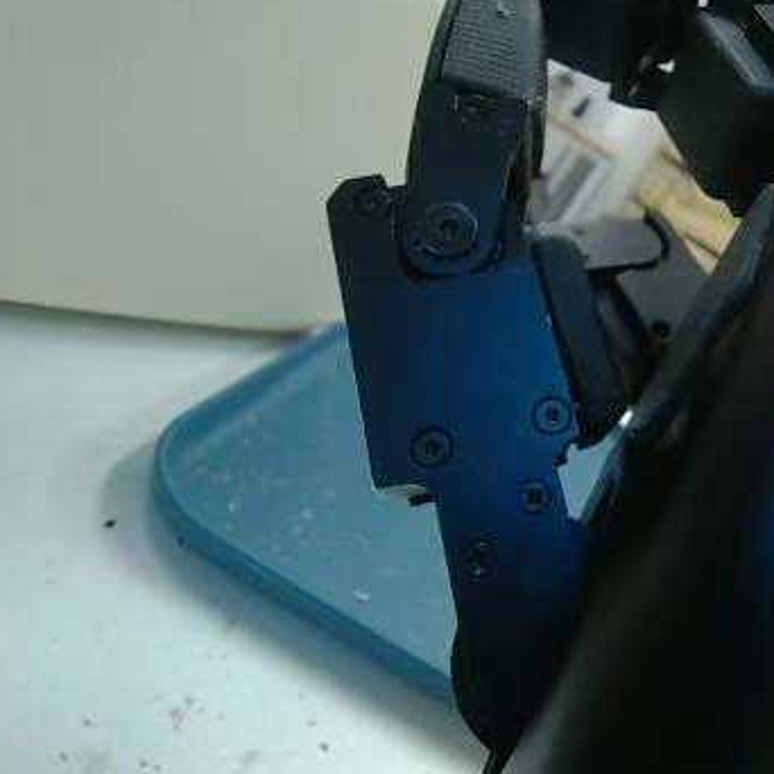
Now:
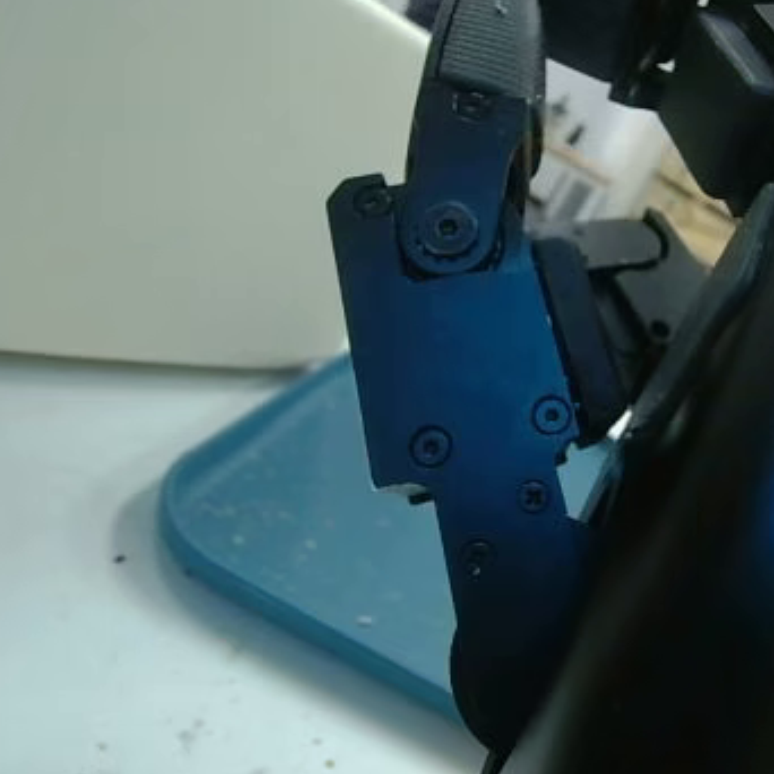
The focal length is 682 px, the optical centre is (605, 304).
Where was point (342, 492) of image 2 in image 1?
[342, 460]
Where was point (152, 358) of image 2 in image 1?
[149, 314]
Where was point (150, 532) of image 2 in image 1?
[142, 497]
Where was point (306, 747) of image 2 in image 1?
[299, 729]
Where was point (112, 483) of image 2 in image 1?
[103, 443]
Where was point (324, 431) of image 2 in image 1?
[324, 398]
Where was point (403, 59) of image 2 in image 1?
[426, 14]
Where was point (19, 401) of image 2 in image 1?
[8, 352]
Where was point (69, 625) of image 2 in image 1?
[55, 593]
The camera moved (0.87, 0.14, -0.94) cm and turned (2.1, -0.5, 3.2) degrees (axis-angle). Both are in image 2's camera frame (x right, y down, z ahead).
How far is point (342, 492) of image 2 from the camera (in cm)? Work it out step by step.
Match in image 1: (342, 460)
Lens distortion: small
Corrected for the turn = (342, 460) rotated by (-2.1, 0.5, -3.2) degrees = (356, 500)
Disparity in x = 356 − 342 = 14 px
Pixels from centre = 356 − 605 = -249 px
Depth = (focal length × move right − pixels from centre × move ahead) / disparity = (682 × 0.87 − (-249) × (-0.94)) / 14 = (593.34 − 234.06) / 14 = 359.28 / 14 = 25.7 cm
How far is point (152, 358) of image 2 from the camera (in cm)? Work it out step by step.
Match in image 1: (149, 314)
Lens distortion: small
Corrected for the turn = (149, 314) rotated by (-2.1, 0.5, -3.2) degrees = (159, 364)
Disparity in x = 159 − 152 = 7 px, too small to triangulate
Depth ≈ 25.5 cm
